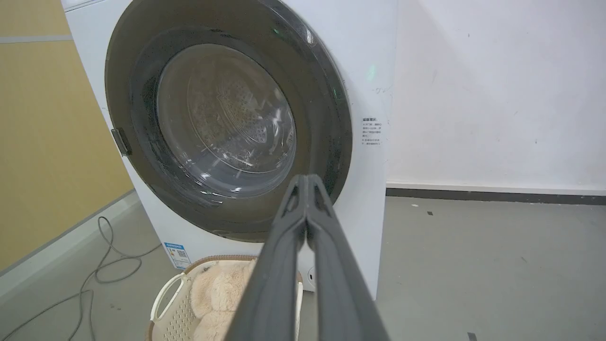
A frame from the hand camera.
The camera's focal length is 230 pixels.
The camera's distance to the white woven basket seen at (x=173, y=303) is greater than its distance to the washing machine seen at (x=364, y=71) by 16.5 cm.
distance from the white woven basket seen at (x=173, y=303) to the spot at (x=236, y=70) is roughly 51.3 cm
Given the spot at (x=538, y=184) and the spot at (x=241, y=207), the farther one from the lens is the spot at (x=538, y=184).
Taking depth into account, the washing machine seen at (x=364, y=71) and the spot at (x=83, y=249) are 122.5 cm apart.
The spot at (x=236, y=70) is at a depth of 41.1 cm.
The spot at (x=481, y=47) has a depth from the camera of 68.6 cm.
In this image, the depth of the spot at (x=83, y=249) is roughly 90.6 cm.
